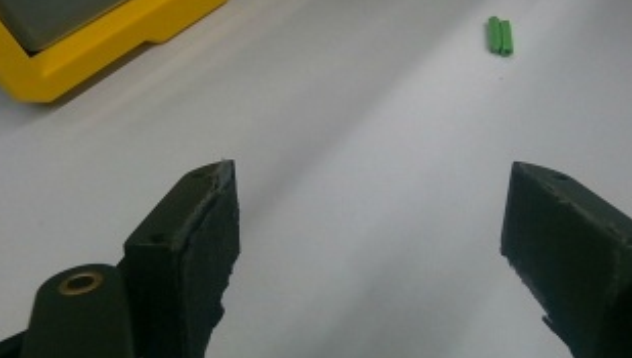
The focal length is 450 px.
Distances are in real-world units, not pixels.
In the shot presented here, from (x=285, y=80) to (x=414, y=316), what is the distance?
13.8 cm

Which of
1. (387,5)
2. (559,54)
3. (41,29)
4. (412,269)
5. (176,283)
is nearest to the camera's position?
(176,283)

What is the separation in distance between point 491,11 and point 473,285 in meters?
0.173

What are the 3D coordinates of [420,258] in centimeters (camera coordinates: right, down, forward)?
(4.5, 3.4, 19.0)

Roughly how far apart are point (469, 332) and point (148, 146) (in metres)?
0.170

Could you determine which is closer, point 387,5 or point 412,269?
point 412,269

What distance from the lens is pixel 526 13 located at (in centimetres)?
26.2

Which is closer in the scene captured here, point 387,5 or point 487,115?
point 487,115

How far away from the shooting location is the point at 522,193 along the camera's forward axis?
0.306 ft

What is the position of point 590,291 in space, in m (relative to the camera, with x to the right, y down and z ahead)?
(0.046, 0.019, 0.073)

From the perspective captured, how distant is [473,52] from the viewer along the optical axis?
0.813ft

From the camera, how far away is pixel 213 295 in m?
0.083

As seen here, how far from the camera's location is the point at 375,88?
0.777ft

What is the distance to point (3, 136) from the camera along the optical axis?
0.755ft

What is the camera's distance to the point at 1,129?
0.762ft

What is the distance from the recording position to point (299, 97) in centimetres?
23.6

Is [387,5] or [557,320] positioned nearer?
[557,320]

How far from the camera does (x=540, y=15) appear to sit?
26.1 centimetres

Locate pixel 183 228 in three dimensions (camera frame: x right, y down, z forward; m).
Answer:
(-0.021, 0.008, 0.073)

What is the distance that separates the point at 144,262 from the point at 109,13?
8.25 inches

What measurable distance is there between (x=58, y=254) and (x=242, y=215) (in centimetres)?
8.1

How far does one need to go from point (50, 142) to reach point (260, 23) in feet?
0.430

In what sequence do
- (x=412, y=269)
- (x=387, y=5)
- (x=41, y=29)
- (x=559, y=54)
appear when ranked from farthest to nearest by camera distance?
(x=387, y=5) → (x=559, y=54) → (x=41, y=29) → (x=412, y=269)
